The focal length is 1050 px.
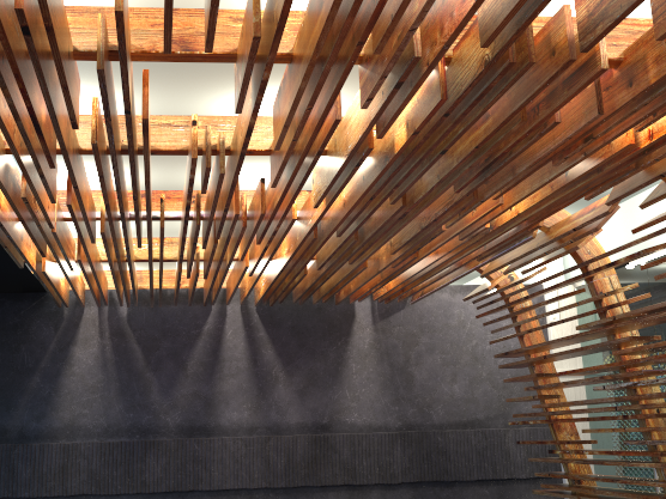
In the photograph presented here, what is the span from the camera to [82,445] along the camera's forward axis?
959 cm

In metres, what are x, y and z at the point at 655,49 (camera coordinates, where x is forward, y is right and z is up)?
(3.82, 1.18, 0.73)

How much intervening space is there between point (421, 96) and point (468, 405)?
254 inches

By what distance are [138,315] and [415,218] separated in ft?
13.3

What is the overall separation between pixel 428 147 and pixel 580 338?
10.1 ft

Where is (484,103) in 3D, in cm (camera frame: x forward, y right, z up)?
(405, 59, 57)

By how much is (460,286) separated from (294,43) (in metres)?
6.77

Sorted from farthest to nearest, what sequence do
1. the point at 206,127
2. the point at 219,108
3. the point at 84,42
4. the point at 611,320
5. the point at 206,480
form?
1. the point at 206,480
2. the point at 611,320
3. the point at 219,108
4. the point at 206,127
5. the point at 84,42

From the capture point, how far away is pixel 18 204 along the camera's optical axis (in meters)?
5.55

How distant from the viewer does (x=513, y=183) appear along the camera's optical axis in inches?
214

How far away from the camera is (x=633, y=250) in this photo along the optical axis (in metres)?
8.99

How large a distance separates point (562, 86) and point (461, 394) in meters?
6.55

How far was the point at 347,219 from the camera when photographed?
6.27 meters

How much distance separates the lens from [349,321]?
33.4ft

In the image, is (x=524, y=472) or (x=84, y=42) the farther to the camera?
(x=524, y=472)

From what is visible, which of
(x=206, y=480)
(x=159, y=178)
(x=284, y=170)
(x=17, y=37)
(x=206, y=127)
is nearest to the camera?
(x=17, y=37)

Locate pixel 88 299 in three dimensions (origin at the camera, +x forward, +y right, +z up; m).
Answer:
(9.82, -2.27, -0.46)

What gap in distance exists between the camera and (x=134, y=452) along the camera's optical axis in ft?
31.6

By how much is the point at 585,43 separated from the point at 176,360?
23.1 feet

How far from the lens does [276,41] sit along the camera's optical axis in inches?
128

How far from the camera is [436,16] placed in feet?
11.2

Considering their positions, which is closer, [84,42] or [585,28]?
[585,28]
